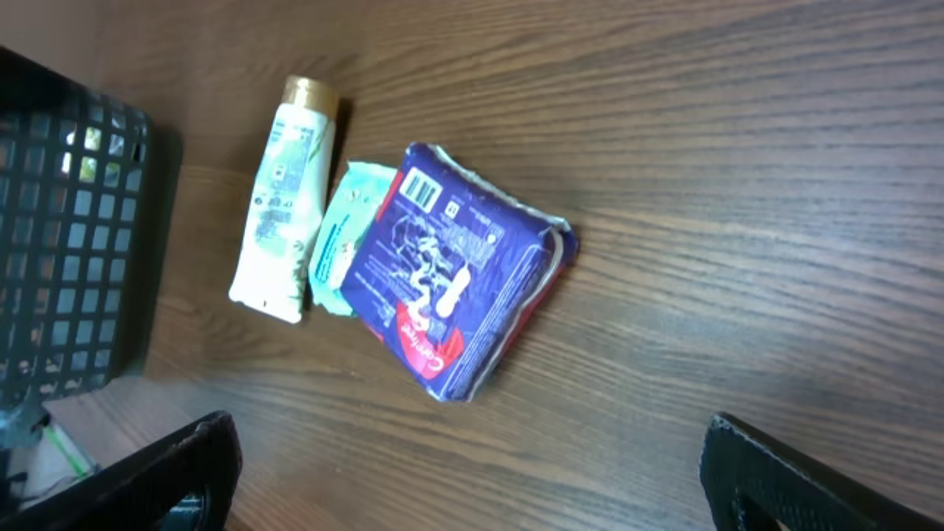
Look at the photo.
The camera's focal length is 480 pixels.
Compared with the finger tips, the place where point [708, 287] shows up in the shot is higher.
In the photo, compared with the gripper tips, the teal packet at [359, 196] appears higher.
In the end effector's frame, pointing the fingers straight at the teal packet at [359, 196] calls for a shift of 9 cm to the left and 4 cm down.
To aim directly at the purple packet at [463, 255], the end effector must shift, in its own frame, down.
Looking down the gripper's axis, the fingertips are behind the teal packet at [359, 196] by 30 cm.
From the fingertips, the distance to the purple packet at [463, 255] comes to 20 cm.
